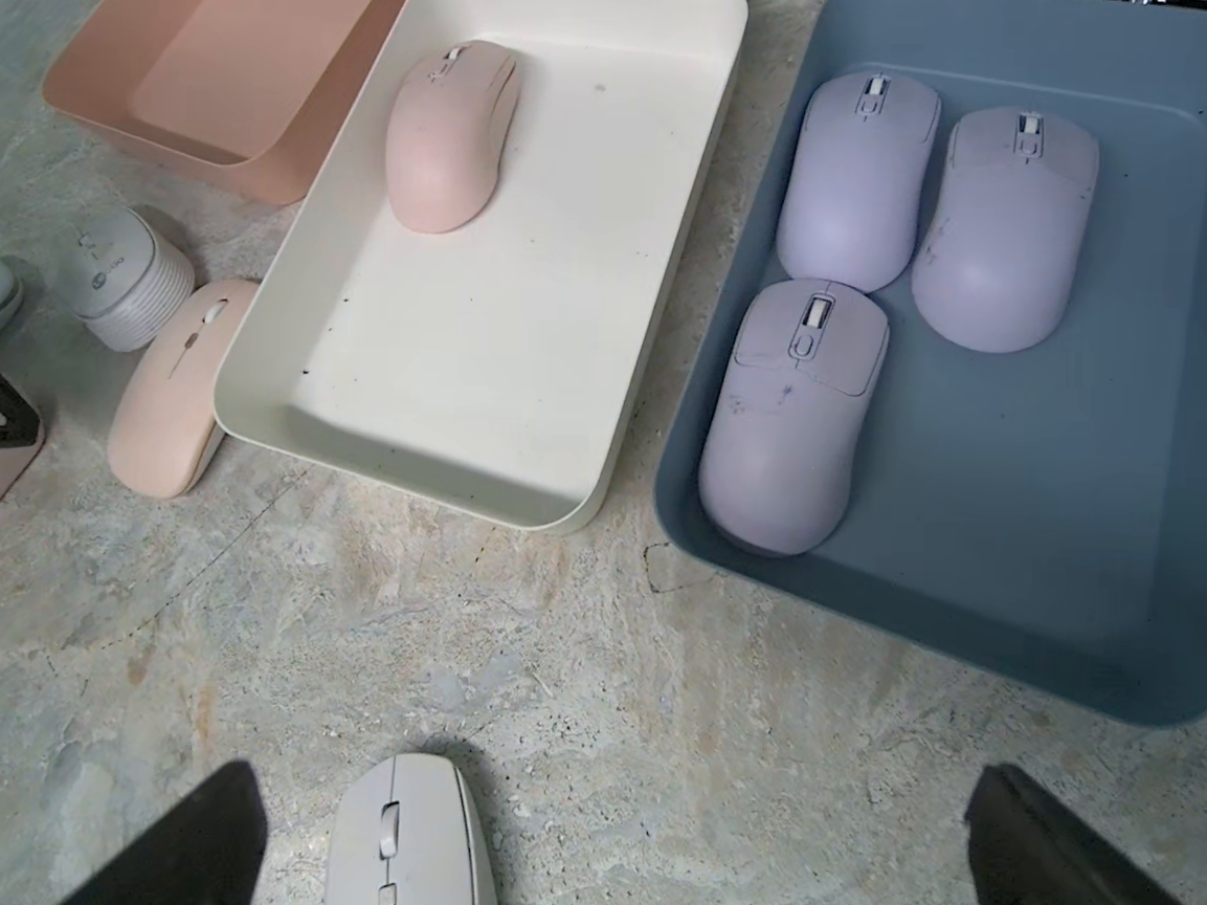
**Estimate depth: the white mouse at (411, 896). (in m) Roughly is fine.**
0.24 m

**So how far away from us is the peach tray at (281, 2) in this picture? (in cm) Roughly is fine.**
47 cm

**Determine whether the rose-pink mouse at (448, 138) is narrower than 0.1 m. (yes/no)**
Yes

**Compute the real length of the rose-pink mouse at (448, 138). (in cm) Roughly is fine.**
10 cm

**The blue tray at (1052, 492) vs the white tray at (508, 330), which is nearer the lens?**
The blue tray

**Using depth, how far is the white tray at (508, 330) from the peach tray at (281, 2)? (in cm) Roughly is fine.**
30 cm

